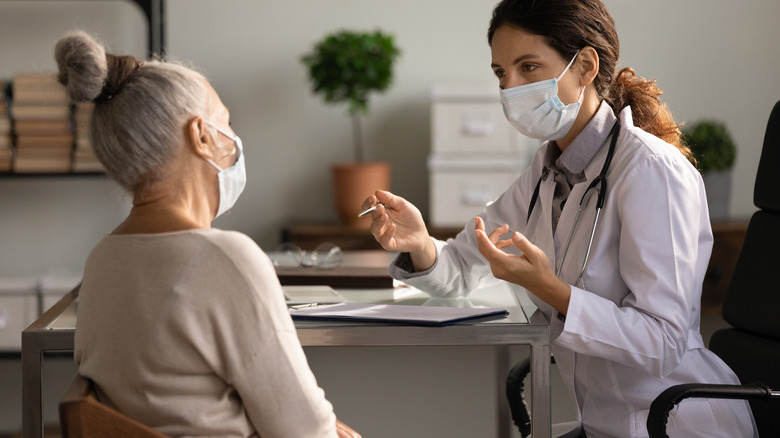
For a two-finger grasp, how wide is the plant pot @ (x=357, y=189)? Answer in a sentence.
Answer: It measures about 0.16 m.
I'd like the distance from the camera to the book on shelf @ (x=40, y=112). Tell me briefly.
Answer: Looks like 3.76 m.
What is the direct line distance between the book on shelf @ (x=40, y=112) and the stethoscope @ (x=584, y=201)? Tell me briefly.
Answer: Looks like 1.98 m.
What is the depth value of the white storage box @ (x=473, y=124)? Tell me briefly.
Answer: Depth: 3.77 m.
